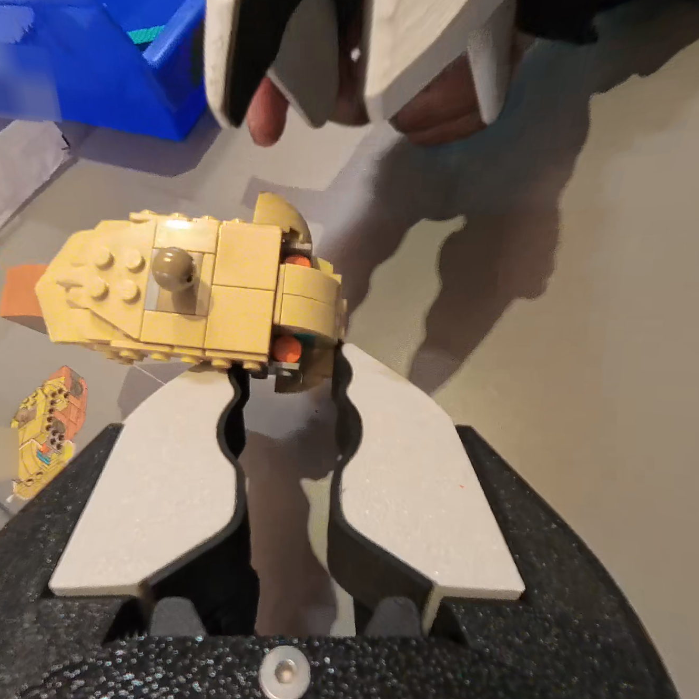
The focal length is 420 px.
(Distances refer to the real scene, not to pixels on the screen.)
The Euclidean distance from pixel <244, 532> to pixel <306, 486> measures 9.2 cm.
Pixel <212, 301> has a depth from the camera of 10.2 cm.
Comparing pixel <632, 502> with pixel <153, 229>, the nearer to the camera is pixel <153, 229>.
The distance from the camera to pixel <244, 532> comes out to 7.1 cm.
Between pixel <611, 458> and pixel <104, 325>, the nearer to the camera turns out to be pixel <104, 325>.
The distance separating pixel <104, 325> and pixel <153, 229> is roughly 2.7 cm.
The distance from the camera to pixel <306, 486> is 16.1 cm.
